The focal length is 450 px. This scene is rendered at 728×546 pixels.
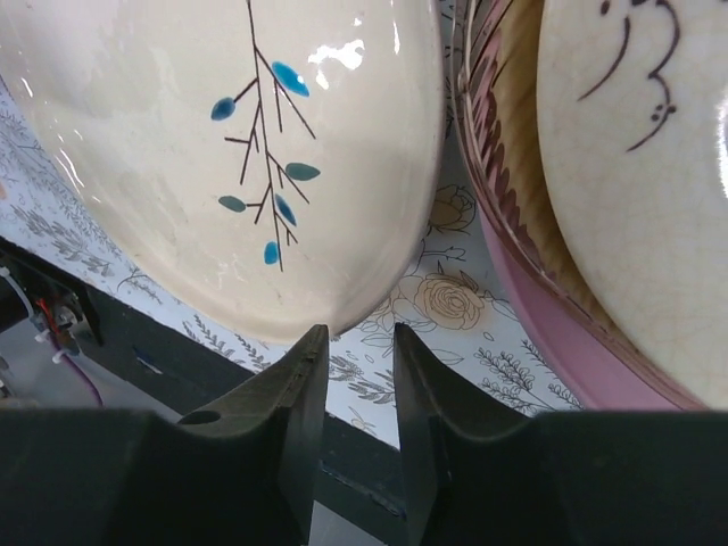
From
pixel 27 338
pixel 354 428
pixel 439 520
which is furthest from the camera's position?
pixel 27 338

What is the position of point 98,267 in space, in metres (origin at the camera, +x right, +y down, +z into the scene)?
(-0.191, -0.007, 0.318)

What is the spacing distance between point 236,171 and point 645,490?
5.71 inches

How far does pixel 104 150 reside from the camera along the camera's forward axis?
193mm

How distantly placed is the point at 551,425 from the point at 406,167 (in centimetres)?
8.9

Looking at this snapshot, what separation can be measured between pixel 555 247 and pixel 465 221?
0.203 feet

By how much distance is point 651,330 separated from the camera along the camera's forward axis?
0.287ft

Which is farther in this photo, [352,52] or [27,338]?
[27,338]

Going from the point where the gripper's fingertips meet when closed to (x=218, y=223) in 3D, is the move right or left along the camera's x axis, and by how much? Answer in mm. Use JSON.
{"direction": "left", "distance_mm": 55}

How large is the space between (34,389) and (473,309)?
0.742 meters

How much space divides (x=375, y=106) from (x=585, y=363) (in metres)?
0.083

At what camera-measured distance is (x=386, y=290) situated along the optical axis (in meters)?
0.140

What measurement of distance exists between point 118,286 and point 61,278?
0.083 meters

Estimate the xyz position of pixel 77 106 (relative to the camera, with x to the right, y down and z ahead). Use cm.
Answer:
(-12.0, -7.2, 18.5)

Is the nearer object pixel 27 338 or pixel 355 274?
pixel 355 274

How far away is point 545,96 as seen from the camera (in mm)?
74

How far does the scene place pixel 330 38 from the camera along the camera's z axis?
106 millimetres

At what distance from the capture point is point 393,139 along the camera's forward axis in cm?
11.1

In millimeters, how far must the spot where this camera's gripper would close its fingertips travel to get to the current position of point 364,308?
9

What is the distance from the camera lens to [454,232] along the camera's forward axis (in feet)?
0.512

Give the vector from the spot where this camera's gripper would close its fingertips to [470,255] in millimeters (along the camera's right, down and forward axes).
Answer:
(39, -27, 8)

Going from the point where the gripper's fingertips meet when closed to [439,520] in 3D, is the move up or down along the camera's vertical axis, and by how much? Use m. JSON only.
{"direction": "down", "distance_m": 0.017}

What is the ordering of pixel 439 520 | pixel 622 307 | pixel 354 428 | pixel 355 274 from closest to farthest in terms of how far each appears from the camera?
pixel 439 520, pixel 622 307, pixel 355 274, pixel 354 428

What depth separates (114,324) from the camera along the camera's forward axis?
36.2 cm

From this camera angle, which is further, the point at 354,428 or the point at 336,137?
the point at 354,428

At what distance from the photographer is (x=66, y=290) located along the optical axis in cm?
36.0

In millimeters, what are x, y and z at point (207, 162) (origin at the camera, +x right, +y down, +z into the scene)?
(-55, -41, 157)
